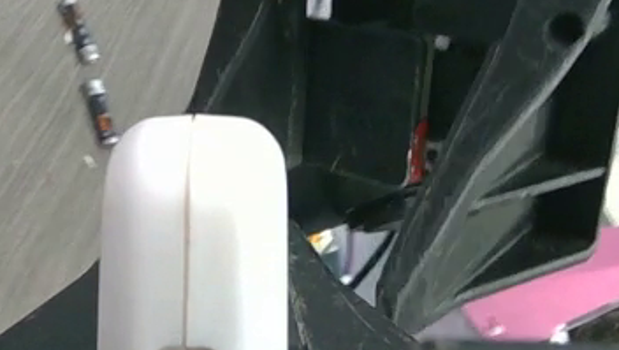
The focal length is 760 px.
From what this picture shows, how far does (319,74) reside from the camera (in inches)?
9.36

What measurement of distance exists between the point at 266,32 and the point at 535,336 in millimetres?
694

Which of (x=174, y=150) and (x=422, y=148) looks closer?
(x=174, y=150)

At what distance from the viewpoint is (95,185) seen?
43.8cm

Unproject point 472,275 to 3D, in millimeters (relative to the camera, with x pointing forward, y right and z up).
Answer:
(191, 39, -24)

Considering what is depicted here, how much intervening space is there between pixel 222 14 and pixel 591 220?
0.115 metres

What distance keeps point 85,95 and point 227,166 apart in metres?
0.403

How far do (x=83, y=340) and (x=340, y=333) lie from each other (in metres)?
0.028

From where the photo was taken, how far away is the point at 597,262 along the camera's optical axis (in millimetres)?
786

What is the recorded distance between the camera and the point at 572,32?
7.04 inches

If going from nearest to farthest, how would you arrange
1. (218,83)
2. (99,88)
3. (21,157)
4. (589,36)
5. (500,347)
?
(500,347)
(589,36)
(218,83)
(21,157)
(99,88)

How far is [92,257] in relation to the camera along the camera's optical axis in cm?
41.7

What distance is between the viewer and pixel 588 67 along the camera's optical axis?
0.644 ft

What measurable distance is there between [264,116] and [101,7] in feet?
1.028

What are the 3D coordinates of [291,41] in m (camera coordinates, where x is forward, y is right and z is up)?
(0.228, -0.006, 0.040)

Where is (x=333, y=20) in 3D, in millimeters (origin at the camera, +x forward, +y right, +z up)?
(238, 7, 49)

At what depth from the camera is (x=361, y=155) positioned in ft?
0.778

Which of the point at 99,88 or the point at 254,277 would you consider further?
the point at 99,88

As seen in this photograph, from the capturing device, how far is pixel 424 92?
0.228 metres

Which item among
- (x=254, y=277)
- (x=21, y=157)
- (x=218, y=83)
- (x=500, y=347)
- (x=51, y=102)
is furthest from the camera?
(x=51, y=102)

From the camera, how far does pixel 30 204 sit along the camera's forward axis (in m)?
0.391

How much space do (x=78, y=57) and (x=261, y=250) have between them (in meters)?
0.418

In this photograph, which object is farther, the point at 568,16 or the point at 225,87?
the point at 225,87
